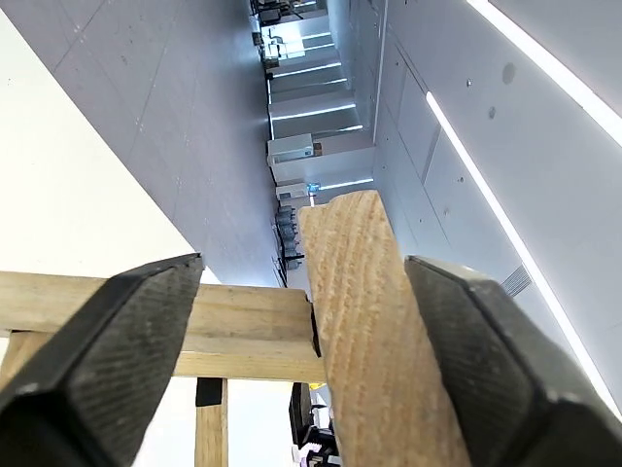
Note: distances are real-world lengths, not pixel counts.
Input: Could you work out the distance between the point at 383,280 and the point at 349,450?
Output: 4.6 centimetres
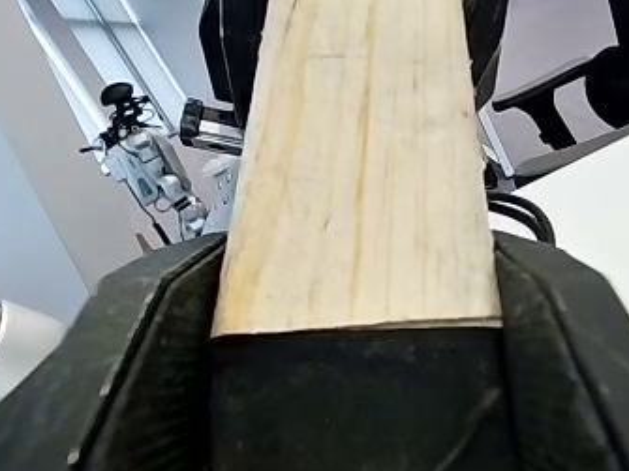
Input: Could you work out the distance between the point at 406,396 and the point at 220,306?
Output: 2.8 centimetres
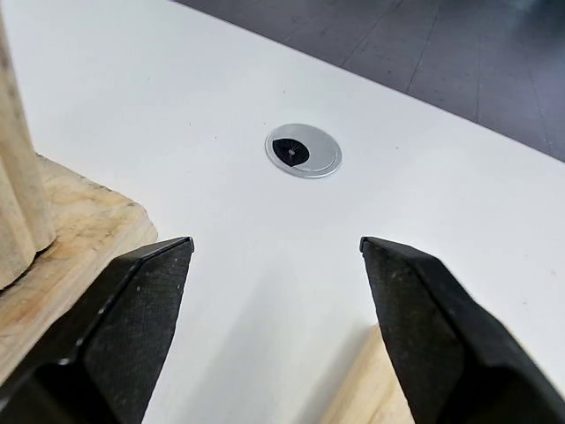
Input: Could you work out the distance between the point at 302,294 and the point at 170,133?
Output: 14.3 centimetres
